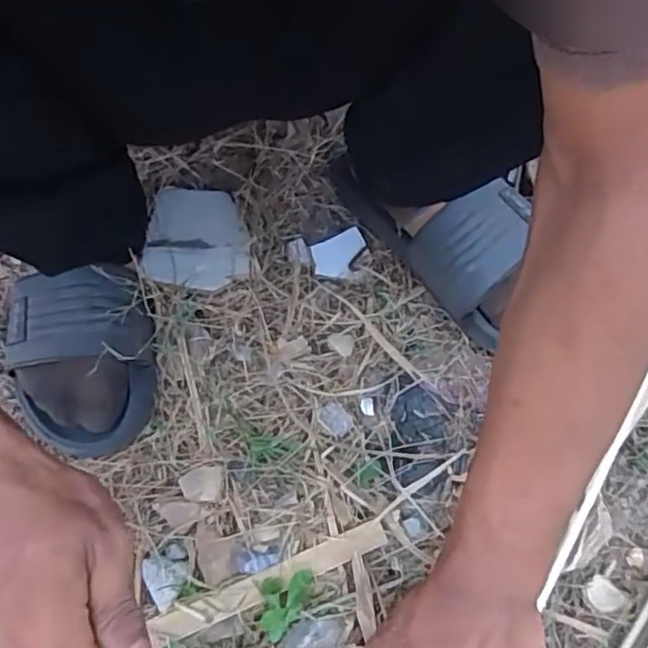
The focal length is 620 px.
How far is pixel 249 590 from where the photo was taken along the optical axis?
1.276ft

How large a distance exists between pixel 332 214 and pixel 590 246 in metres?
0.355

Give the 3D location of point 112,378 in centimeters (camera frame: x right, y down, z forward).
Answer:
(-14.9, 3.9, 43.9)

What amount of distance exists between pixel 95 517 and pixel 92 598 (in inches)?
1.34

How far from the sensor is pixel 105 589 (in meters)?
0.269

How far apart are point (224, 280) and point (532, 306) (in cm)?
29.4

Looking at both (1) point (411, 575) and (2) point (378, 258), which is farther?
(2) point (378, 258)

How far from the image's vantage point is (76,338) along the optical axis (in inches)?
17.32

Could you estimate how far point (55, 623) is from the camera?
0.811ft

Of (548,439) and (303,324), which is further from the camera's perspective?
(303,324)

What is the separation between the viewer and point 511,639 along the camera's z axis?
1.039ft

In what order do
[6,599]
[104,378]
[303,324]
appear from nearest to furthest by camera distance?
[6,599] < [104,378] < [303,324]

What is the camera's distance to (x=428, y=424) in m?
0.442

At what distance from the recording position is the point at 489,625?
1.028 feet

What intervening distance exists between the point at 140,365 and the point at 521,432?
0.290 meters

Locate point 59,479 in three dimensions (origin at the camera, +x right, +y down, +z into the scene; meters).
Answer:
(-0.123, 0.072, 0.289)

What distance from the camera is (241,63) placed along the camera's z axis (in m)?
0.543

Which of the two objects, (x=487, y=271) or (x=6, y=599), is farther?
(x=487, y=271)

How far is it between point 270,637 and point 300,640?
0.018 m

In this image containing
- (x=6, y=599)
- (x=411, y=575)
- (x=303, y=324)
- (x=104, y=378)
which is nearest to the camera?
(x=6, y=599)

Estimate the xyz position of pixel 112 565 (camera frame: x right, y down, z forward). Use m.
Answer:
(-0.093, 0.106, 0.272)

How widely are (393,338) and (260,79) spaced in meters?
0.257

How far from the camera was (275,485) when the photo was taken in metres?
0.426
